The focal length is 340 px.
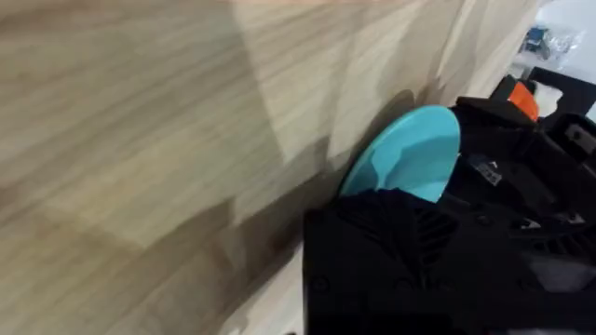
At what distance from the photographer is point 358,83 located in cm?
14.5

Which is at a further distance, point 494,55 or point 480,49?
point 494,55

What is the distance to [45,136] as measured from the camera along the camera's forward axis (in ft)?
0.180

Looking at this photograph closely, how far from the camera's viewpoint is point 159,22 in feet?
0.203

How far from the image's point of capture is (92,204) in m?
0.068

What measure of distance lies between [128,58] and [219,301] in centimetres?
10.1

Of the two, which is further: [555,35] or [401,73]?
[555,35]

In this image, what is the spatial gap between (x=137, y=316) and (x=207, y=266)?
2.5cm

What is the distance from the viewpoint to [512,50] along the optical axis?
0.699 meters

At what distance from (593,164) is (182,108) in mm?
286

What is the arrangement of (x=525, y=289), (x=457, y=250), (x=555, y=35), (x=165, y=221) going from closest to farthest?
(x=165, y=221) → (x=525, y=289) → (x=457, y=250) → (x=555, y=35)

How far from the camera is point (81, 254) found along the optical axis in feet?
0.231

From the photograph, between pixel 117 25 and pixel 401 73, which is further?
pixel 401 73

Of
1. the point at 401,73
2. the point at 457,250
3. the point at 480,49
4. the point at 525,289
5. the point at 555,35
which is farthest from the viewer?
the point at 555,35

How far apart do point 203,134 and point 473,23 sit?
0.284 metres

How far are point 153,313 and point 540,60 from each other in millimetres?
2636

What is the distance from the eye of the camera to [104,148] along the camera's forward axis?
6.4 cm

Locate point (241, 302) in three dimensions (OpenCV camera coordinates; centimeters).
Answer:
(-2.4, 5.8, 15.0)

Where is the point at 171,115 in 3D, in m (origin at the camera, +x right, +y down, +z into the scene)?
(-0.027, -0.012, 0.073)

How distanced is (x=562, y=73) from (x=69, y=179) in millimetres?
2662

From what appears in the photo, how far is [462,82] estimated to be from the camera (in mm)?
367

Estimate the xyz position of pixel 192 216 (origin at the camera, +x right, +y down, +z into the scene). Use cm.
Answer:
(-2.9, 1.3, 9.4)

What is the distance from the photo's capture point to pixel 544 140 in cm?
26.3
